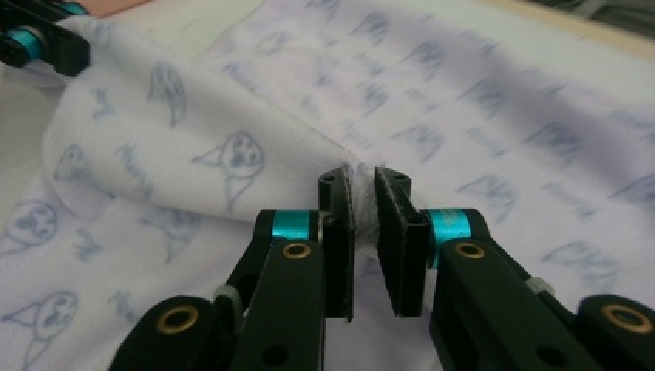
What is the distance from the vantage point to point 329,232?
80 millimetres

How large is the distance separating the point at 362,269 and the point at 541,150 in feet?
0.449

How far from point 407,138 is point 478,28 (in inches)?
6.12

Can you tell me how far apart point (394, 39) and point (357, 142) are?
13.0 cm

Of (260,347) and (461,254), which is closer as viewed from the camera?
(260,347)

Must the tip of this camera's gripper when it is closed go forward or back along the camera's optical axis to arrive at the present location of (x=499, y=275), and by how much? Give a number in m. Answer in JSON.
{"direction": "back", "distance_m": 0.049}

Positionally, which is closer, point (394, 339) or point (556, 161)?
point (394, 339)

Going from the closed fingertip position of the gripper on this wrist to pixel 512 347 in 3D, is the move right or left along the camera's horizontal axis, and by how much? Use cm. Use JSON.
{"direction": "right", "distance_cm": 1.8}

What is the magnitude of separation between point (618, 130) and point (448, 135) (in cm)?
10.6

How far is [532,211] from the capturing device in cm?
17.7

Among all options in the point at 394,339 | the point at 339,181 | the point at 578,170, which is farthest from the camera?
the point at 578,170

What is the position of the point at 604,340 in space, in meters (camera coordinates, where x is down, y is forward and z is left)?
(0.024, 0.051, -0.043)

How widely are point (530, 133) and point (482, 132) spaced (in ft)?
0.096

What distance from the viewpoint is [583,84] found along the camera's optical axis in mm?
239

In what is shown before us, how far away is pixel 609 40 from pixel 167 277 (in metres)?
0.390

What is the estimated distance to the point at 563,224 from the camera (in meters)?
0.172

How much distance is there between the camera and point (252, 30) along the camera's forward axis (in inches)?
12.24

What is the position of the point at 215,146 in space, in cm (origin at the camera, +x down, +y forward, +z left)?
(-1.9, 15.9, 5.3)

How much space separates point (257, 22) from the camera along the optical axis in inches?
12.57

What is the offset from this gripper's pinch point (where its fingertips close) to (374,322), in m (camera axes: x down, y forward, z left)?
(0.051, 0.034, -0.012)

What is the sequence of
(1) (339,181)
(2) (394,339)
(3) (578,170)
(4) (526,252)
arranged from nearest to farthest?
(1) (339,181) → (2) (394,339) → (4) (526,252) → (3) (578,170)

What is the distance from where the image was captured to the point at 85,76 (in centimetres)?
17.6

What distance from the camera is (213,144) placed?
0.160 metres

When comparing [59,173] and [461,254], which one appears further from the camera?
[59,173]

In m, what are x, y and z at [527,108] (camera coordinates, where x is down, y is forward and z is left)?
(-0.052, 0.226, -0.136)

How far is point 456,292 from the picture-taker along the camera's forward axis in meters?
0.065

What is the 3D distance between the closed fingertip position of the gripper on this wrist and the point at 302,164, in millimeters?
40
